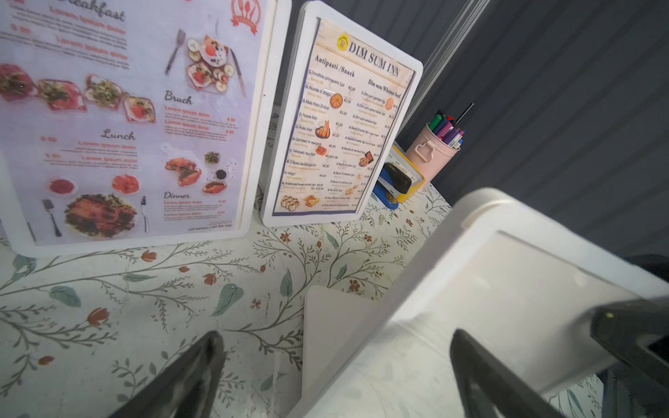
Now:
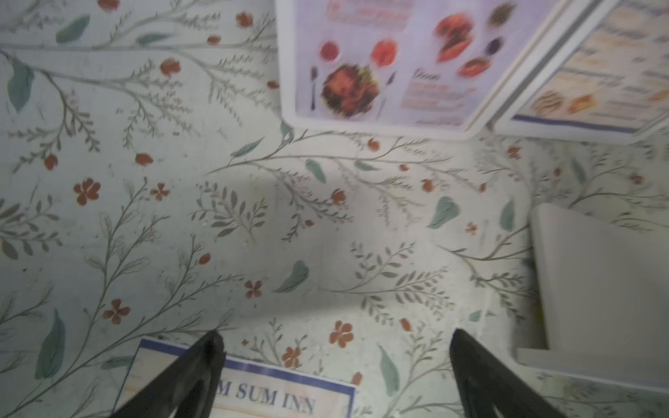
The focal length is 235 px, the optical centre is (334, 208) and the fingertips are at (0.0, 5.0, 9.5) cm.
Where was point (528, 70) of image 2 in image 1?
[254, 185]
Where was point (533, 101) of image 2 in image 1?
[279, 203]
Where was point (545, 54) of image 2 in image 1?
[259, 177]
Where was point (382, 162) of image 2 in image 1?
[158, 269]
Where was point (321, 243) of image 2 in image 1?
[64, 378]
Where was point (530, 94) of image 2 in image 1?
[273, 199]
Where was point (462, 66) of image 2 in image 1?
[204, 187]
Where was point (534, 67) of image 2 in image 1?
[258, 185]
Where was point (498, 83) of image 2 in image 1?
[240, 195]
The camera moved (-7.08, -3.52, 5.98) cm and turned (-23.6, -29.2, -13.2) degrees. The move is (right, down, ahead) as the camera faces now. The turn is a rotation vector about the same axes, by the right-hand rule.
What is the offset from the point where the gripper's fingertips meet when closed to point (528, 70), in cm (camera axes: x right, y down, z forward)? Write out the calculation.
Same point in image 1: (254, 185)
Lens distortion: small
Without the rotation = (254, 185) rotated by (23.6, 29.2, 13.2) degrees = (396, 72)
Disparity in x = 396 - 528 = -132 px
Pixels from centre = 396 - 334 = 62 px
Depth = (focal length * move right - pixels from centre * move ahead) / disparity = (235 * (-7.08) - 62 * 5.98) / (-132) = (-1663.8 - 370.76) / (-132) = -2034.56 / (-132) = 15.4 cm
Right of the camera: about 12.8 cm
Down from the camera: about -8.5 cm
From the fingertips = (right, down, depth) - fingertips = (12.8, -8.5, 15.4) - (0.0, 5.0, 9.5) = (12.8, -13.5, 5.9) cm
Between the fingers? no
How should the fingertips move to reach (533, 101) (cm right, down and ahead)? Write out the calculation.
Same point in image 1: (279, 203)
Lens distortion: small
Without the rotation = (279, 203) rotated by (23.6, 29.2, 13.2) degrees = (419, 98)
Disparity in x = 419 - 533 = -114 px
Pixels from centre = 419 - 334 = 85 px
Depth = (focal length * move right - pixels from centre * move ahead) / disparity = (235 * (-7.08) - 85 * 5.98) / (-114) = (-1663.8 - 508.3) / (-114) = -2172.1 / (-114) = 19.1 cm
Right of the camera: about 16.3 cm
Down from the camera: about -8.2 cm
From the fingertips = (right, down, depth) - fingertips = (16.3, -8.2, 19.1) - (0.0, 5.0, 9.5) = (16.3, -13.2, 9.6) cm
Between the fingers? no
